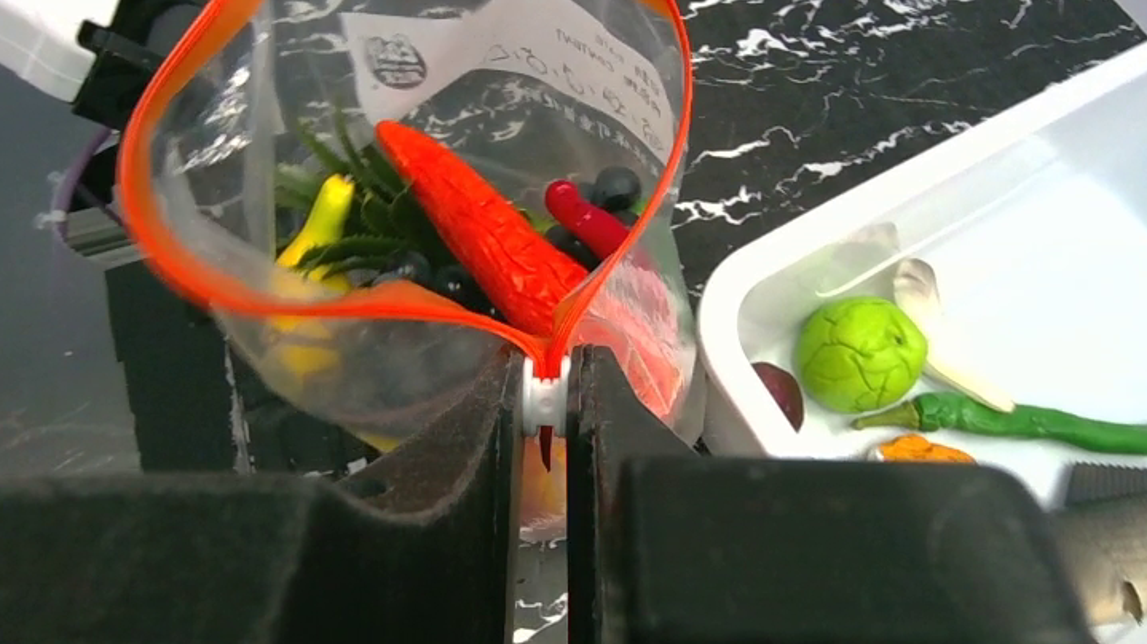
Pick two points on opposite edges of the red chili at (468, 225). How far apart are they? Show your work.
Physical span: about 2.3 cm
Edge pixels: (450, 246), (497, 194)
Span in pixels = sqrt((497 - 450)^2 + (246 - 194)^2) = 70 px
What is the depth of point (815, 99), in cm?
53.3
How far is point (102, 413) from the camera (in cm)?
38.9
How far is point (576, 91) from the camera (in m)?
0.21
